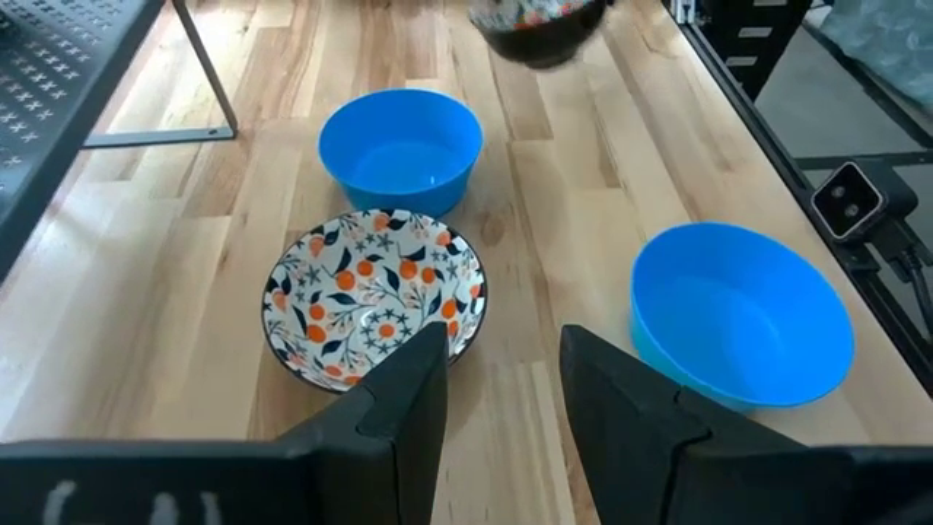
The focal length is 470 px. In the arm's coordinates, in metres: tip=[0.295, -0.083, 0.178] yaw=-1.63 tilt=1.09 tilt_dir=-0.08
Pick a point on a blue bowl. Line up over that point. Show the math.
Blue bowl: at (739, 325)
Where the gripper would land: below the image
Offset right in the image ≈ 0.172 m
Offset up in the image ≈ 0.117 m
Image right, in the arm's axes = (cos(yaw), sin(yaw)) = (cos(-1.63), sin(-1.63)) = (-0.059, -0.998)
Image up, in the arm's axes = (-sin(yaw), cos(yaw)) = (0.998, -0.059)
Move = offset right · image right + offset up · image up = 0.172 · (-0.059, -0.998) + 0.117 · (0.998, -0.059) = (0.107, -0.179) m
Target = tip + move = (0.295, -0.083) + (0.107, -0.179) = (0.402, -0.262) m
Length of the move = √(0.107² + (-0.179)²) = 0.209 m
Lined up to begin with (within 0.02 m)? 0.209 ≥ 0.02, so no
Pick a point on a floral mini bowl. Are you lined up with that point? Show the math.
Floral mini bowl: at (381, 274)
Where the gripper would land: below the image
Offset right in the image ≈ -0.063 m
Offset up in the image ≈ 0.143 m
Image right, in the arm's axes = (cos(yaw), sin(yaw)) = (cos(-1.63), sin(-1.63)) = (-0.059, -0.998)
Image up, in the arm's axes = (-sin(yaw), cos(yaw)) = (0.998, -0.059)
Move = offset right · image right + offset up · image up = -0.063 · (-0.059, -0.998) + 0.143 · (0.998, -0.059) = (0.146, 0.054) m
Target = tip + move = (0.295, -0.083) + (0.146, 0.054) = (0.441, -0.029) m
Length of the move = √(0.146² + 0.054²) = 0.156 m
Lined up (within 0.02 m)? 0.156 ≥ 0.02, so no
